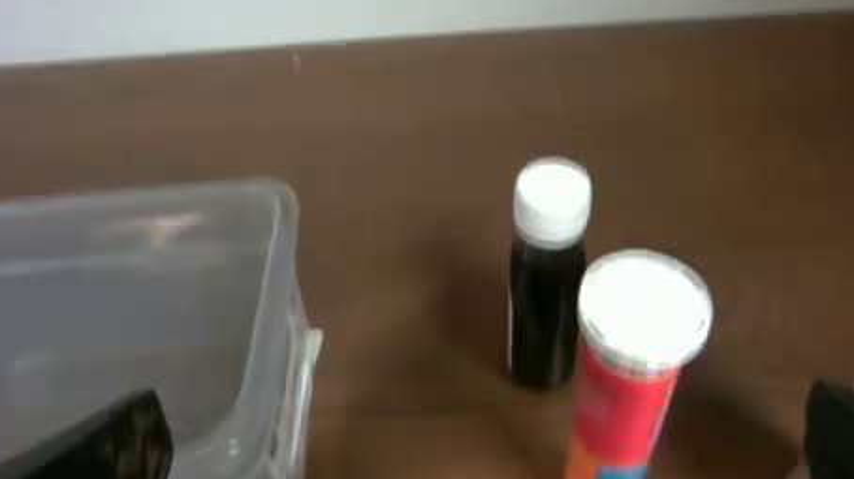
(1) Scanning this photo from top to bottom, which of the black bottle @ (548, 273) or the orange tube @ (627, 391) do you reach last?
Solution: the orange tube
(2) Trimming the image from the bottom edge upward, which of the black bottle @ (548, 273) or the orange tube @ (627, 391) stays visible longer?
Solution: the black bottle
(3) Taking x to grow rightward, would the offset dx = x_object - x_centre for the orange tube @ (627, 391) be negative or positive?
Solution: positive
